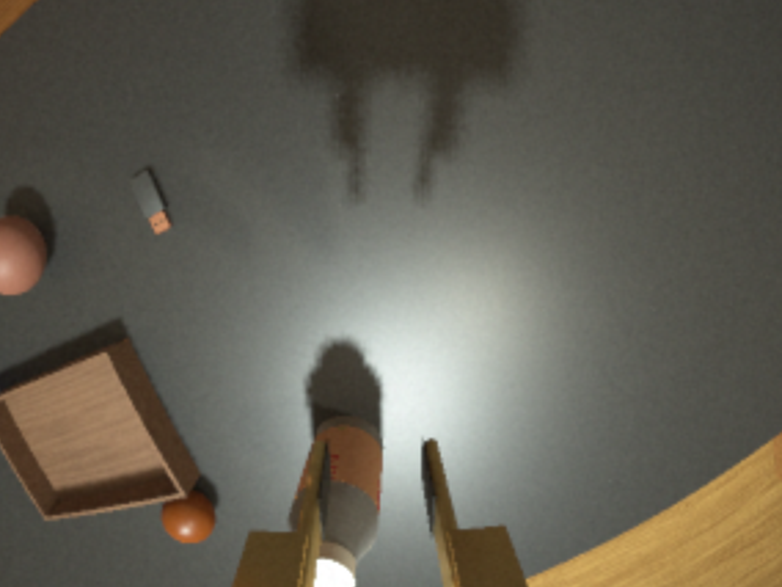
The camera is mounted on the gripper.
Pointing the fingers straight at the bottle at column 345, row 502 calls for a shift of 0.6 inches to the left and 2.6 inches down.
With the gripper as reference, the ball at column 9, row 254 sits to the left.
The tray at column 92, row 436 is positioned to the gripper's left.
Between the plug at column 150, row 199 and the spot at pixel column 414, row 257, my fingertips are closest to the spot at pixel column 414, row 257.
The move that takes the tool tip to the ball at column 188, row 516, in its own frame, is 5.3 inches to the left, 5.5 inches down and 4.9 inches forward.
The end effector points straight at the spot at pixel column 199, row 139 after shifting 4.4 inches to the left and 4.7 inches up.
